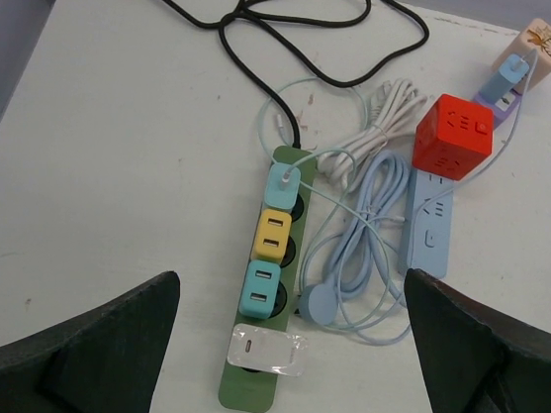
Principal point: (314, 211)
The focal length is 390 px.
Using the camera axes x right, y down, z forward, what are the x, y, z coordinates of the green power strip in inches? (-2.2, 5.8, 12.3)
